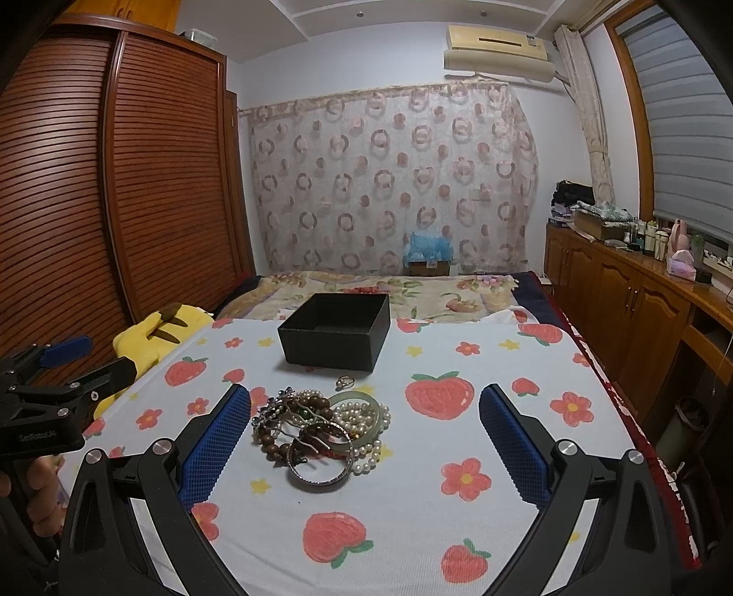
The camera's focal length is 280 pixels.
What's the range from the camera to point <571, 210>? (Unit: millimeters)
Looks like 1537 millimeters.

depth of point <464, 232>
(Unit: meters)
Its depth is about 2.048 meters.

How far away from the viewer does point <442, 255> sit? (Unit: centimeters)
203.9 centimeters, roughly.

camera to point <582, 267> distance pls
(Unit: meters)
Its depth is about 1.396 meters.

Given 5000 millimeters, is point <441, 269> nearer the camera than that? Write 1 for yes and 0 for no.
1

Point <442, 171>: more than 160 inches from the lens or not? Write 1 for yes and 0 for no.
0

